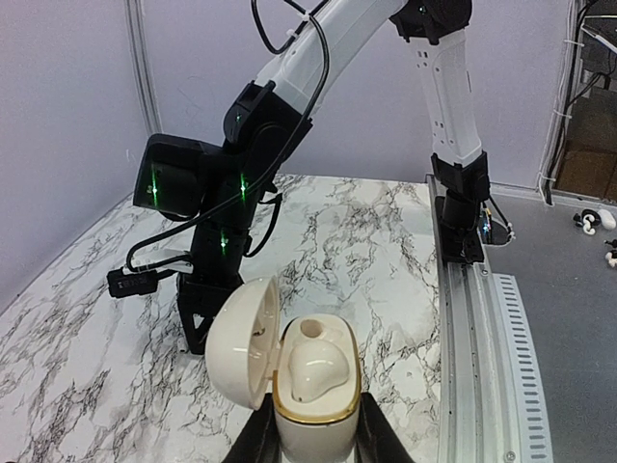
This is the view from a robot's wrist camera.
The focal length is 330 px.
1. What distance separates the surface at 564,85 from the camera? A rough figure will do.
49 centimeters
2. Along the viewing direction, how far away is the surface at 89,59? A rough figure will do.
55 centimeters
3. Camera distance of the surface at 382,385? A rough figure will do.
31 centimeters
